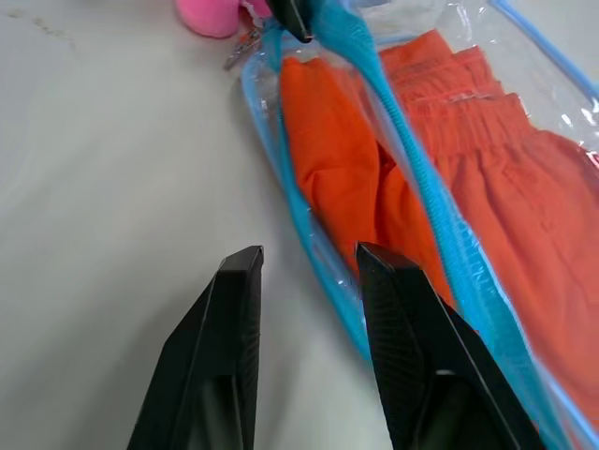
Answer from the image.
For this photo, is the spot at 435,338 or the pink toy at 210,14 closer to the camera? The spot at 435,338.
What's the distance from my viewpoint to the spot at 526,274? 165 millimeters.
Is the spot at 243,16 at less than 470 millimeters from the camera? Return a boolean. True
